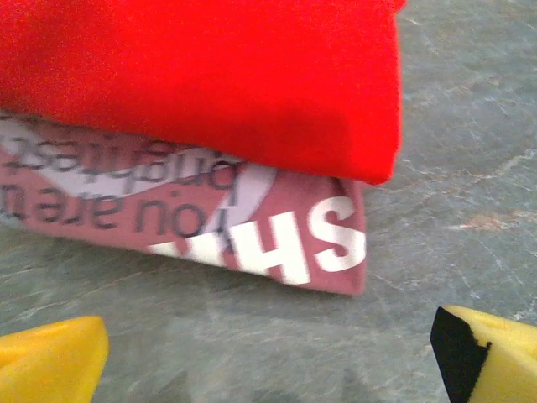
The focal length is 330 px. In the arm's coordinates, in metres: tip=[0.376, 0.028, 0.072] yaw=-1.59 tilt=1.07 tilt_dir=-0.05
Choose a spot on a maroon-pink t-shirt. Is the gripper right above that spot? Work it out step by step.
Maroon-pink t-shirt: at (193, 222)
Going straight down, the gripper lands at: (264, 361)
Gap right in the image ≈ -0.029 m
Gap up in the image ≈ 0.044 m
Image right, in the arm's axes = (cos(yaw), sin(yaw)) = (cos(-1.59), sin(-1.59)) = (-0.019, -1.000)
Image up, in the arm's axes = (-sin(yaw), cos(yaw)) = (1.000, -0.019)
Move = gap right × image right + gap up × image up = -0.029 × (-0.019, -1.000) + 0.044 × (1.000, -0.019) = (0.045, 0.028) m
Goal = tip + move = (0.376, 0.028) + (0.045, 0.028) = (0.421, 0.056) m
Length of the move = √(0.045² + 0.028²) = 0.053 m
Lined up (within 0.02 m)? 0.053 ≥ 0.02, so no
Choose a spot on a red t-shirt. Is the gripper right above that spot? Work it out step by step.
Red t-shirt: at (211, 76)
Going straight down, the gripper lands at: (264, 361)
Gap right in the image ≈ -0.019 m
Gap up in the image ≈ 0.072 m
Image right, in the arm's axes = (cos(yaw), sin(yaw)) = (cos(-1.59), sin(-1.59)) = (-0.019, -1.000)
Image up, in the arm's axes = (-sin(yaw), cos(yaw)) = (1.000, -0.019)
Move = gap right × image right + gap up × image up = -0.019 × (-0.019, -1.000) + 0.072 × (1.000, -0.019) = (0.072, 0.018) m
Goal = tip + move = (0.376, 0.028) + (0.072, 0.018) = (0.448, 0.046) m
Length of the move = √(0.072² + 0.018²) = 0.074 m
Lined up (within 0.02 m)? 0.074 ≥ 0.02, so no
